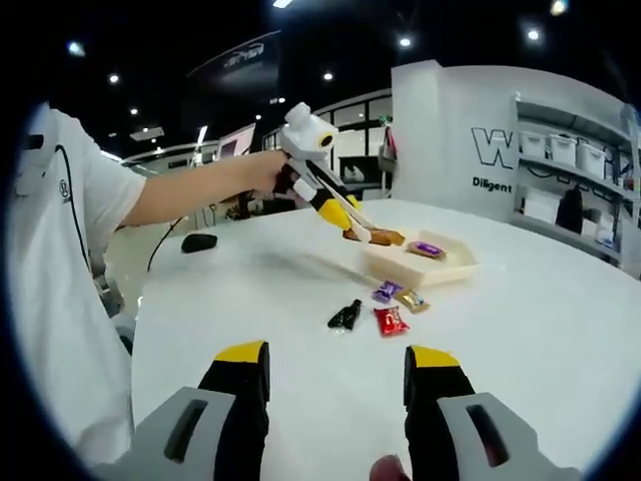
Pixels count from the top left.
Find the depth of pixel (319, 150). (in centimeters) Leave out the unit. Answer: 29.4
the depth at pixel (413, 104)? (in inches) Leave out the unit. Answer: 82.4
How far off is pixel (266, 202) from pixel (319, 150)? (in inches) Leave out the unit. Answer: 105.7
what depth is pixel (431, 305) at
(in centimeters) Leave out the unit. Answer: 24.2
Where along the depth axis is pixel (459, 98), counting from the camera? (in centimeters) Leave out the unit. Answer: 175.1
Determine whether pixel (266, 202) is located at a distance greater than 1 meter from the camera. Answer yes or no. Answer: Yes
